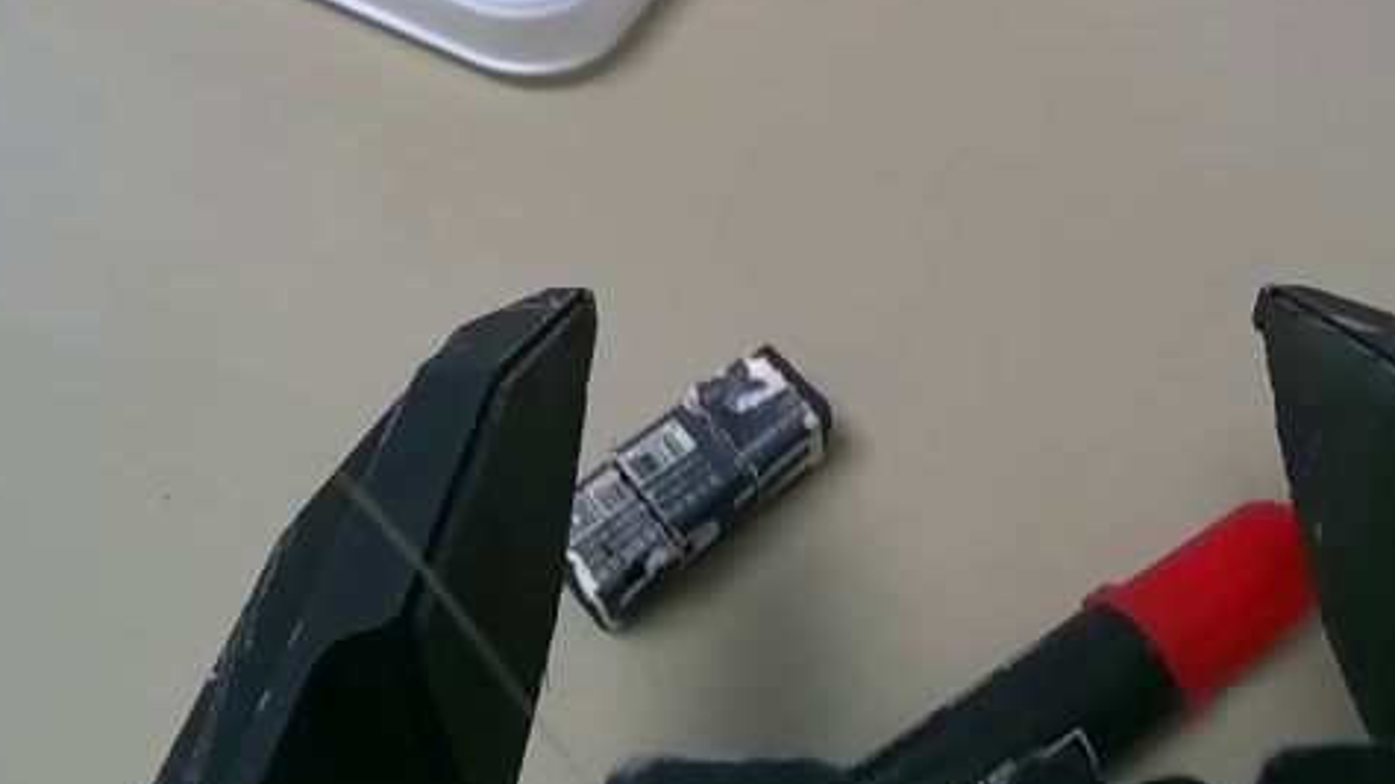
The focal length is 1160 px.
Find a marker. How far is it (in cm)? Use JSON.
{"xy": [1190, 597], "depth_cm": 16.2}
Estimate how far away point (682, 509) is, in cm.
15.9
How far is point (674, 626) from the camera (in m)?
0.162
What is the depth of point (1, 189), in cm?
18.8
